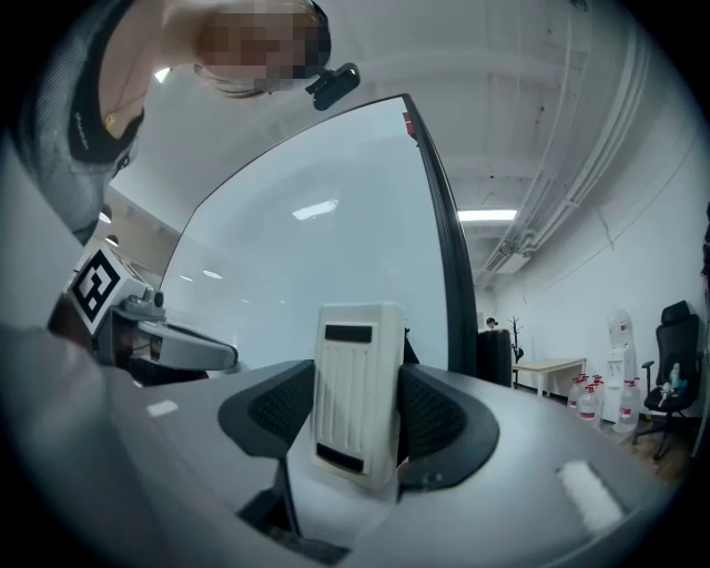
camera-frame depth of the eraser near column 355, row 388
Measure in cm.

Approx. 8.5cm

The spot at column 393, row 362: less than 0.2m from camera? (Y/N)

Y

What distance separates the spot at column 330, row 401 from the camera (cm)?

Approx. 8.7cm

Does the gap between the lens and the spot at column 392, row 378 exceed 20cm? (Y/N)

N

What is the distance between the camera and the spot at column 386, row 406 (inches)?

Approx. 3.1in

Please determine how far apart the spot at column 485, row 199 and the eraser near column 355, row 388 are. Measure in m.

Approx. 3.001m

